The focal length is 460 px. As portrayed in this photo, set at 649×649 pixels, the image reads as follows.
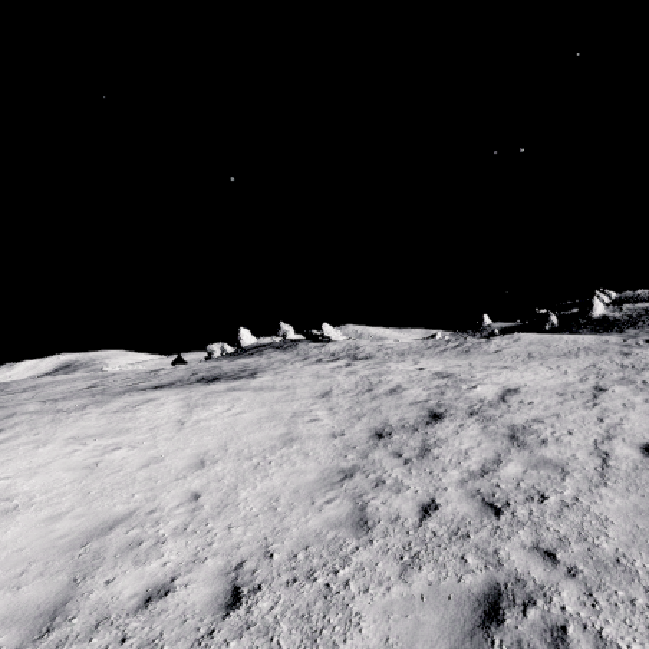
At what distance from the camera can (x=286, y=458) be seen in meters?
10.1

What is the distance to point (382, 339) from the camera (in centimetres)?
7780

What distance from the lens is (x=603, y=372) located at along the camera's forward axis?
55.2ft

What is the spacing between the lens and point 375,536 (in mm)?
6924

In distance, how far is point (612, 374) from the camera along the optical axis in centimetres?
1633

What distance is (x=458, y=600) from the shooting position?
5394 mm

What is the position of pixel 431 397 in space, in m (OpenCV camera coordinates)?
(3.60, 2.44, 15.00)

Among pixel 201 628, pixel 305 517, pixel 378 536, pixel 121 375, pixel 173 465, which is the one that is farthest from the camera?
pixel 121 375

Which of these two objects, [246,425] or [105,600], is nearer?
[105,600]

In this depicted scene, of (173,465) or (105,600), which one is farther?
(173,465)

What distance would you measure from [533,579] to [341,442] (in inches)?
229

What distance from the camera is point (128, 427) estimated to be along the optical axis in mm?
12124

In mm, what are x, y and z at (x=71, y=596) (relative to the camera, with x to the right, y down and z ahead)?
(-3171, 3466, 6313)

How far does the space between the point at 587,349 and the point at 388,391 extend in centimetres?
1543

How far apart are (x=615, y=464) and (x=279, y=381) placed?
12254 mm

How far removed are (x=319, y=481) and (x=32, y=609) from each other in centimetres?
449

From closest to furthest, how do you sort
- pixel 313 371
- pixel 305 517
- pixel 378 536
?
pixel 378 536
pixel 305 517
pixel 313 371

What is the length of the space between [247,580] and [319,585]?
98cm

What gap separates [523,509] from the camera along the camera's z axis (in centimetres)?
722

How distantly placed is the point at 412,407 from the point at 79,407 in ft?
30.5

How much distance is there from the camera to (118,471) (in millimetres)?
9790

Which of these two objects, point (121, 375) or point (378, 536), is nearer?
point (378, 536)

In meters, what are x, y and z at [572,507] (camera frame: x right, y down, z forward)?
(3.98, 2.95, 7.07)
